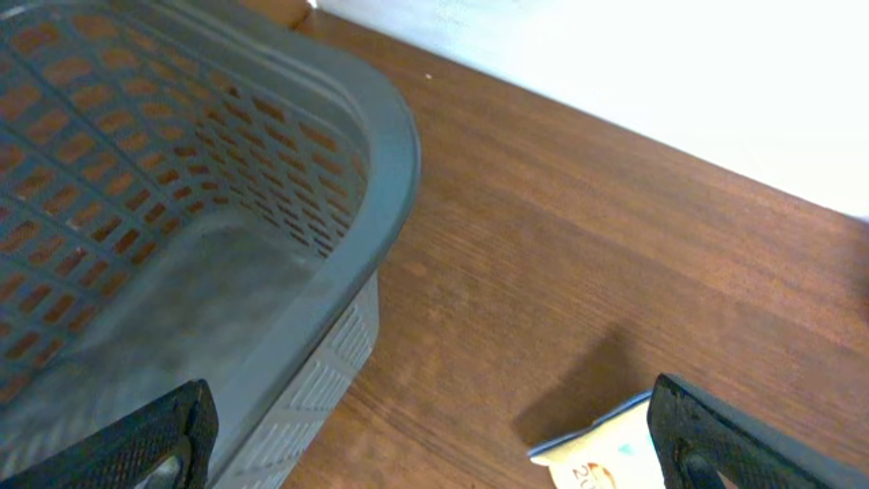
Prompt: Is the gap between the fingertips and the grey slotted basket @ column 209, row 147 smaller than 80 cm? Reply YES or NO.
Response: YES

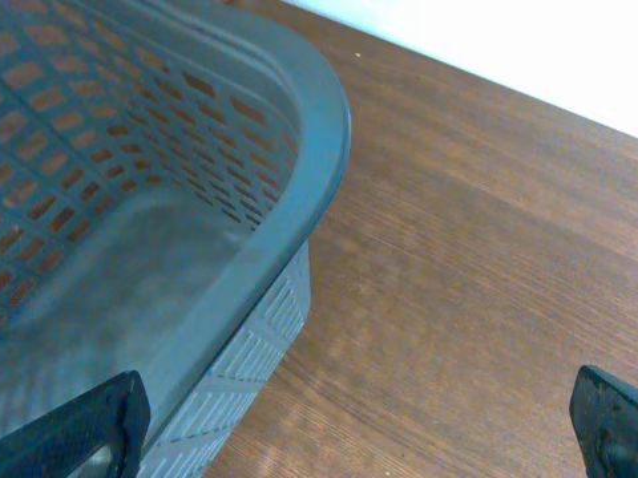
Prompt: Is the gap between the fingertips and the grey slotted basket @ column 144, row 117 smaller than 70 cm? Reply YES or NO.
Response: YES

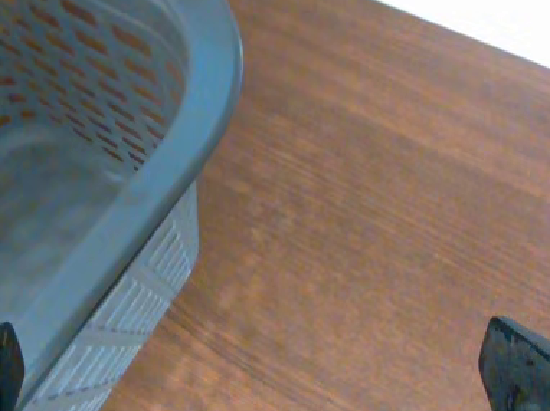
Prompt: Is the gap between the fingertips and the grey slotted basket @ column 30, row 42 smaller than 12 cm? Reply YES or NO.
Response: NO

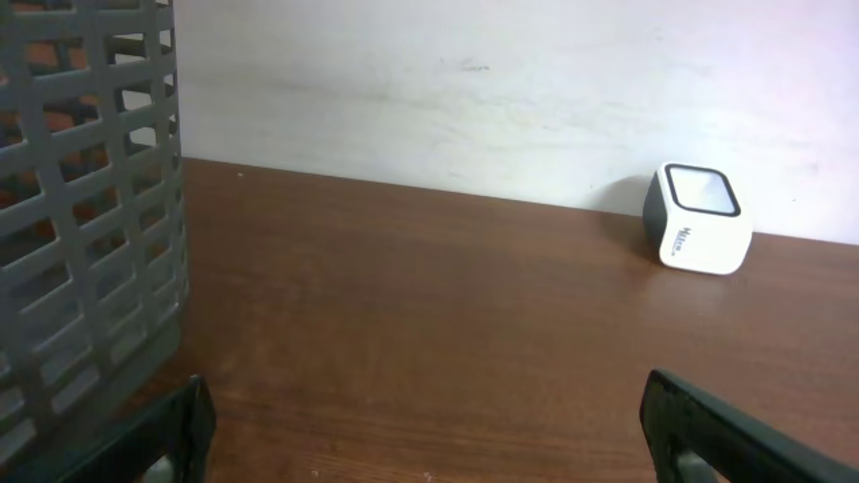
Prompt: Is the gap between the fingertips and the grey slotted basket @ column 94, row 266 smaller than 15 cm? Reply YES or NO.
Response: NO

